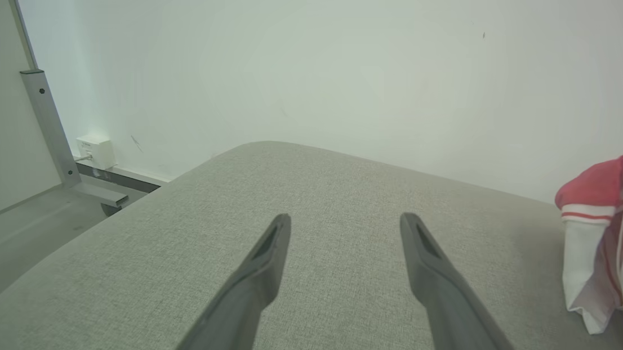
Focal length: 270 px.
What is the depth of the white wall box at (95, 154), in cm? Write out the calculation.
Actual size ≈ 10.0 cm
Opposite edges: (94, 134), (97, 167)
Size in the image = √((97 − 94)² + (167 − 134)²) = 33 px
Distance = focal length × actual size ÷ size in the image = 270 × 10.0 ÷ 33 = 81.8 cm
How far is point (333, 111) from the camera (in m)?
0.64
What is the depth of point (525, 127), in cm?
57.7
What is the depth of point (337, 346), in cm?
20.1
